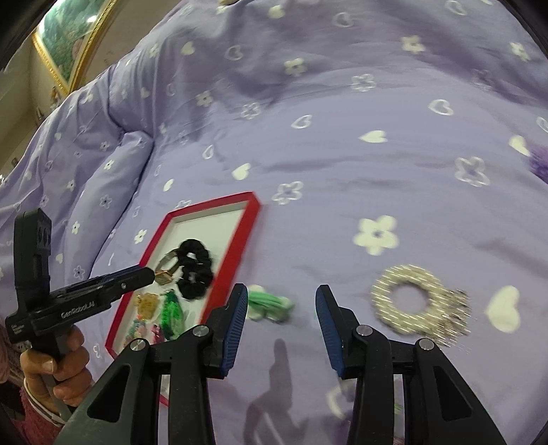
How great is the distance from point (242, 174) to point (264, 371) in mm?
331

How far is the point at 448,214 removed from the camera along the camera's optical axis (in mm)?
159

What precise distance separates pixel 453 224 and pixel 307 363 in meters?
0.181

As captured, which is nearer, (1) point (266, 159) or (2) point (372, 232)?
(2) point (372, 232)

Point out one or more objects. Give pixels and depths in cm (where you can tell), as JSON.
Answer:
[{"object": "pillow", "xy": [122, 161], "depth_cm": 60.0}, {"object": "tray", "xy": [235, 253], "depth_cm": 25.1}, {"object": "sparkly beaded ring", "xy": [411, 304]}]

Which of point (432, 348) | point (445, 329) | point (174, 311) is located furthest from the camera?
point (174, 311)

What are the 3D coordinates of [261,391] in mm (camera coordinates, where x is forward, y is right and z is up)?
(141, -12, -141)

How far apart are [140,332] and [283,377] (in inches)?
9.15

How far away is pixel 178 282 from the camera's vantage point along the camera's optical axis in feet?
0.846

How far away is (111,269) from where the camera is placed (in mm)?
428

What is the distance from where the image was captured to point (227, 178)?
0.411m

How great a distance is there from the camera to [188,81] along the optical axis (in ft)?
1.452

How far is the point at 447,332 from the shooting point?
0.106 metres

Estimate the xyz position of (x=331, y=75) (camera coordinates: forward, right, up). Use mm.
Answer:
(342, 109, 289)

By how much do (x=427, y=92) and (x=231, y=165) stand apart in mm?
400

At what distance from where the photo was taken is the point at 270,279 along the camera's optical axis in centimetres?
22.0

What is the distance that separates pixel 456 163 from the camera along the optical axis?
17.8cm

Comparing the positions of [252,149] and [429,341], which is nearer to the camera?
[429,341]
